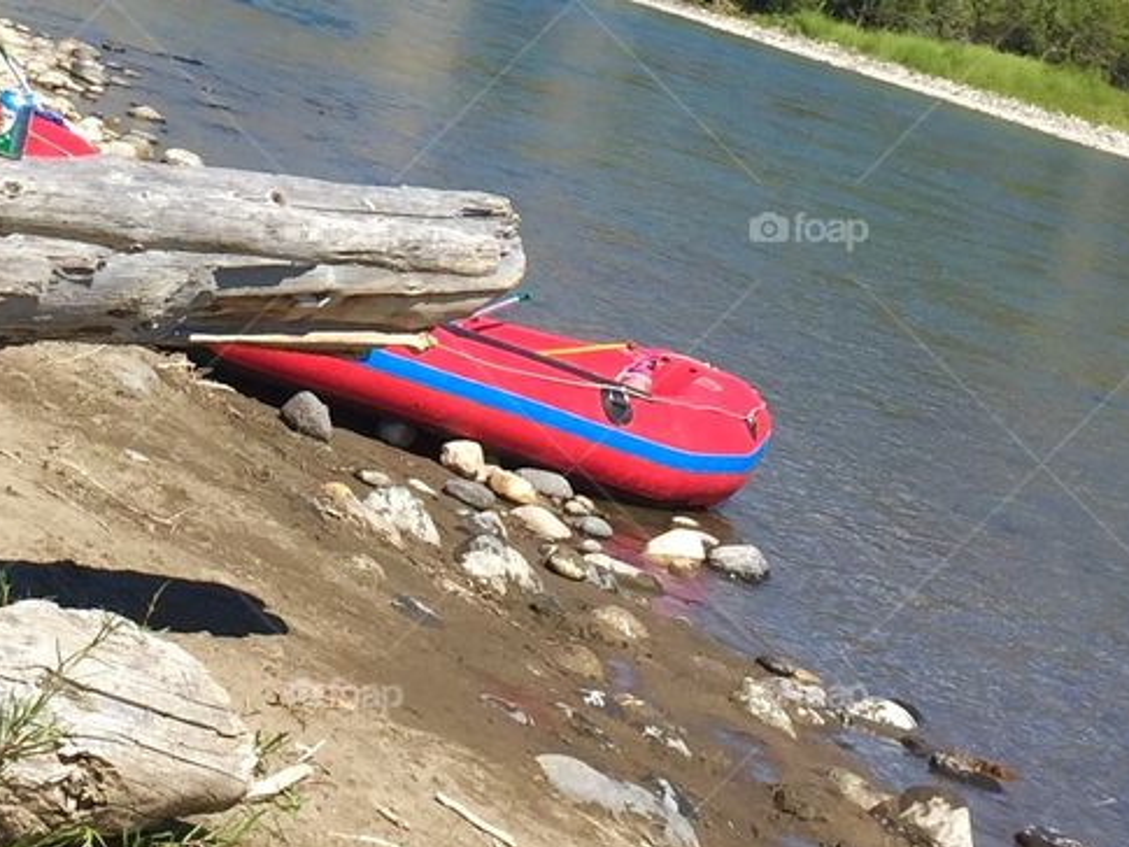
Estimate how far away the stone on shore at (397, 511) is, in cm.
960.2
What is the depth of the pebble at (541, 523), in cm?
1082.0
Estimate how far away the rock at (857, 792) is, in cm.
861.7
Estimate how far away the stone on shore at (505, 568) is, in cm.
939.1
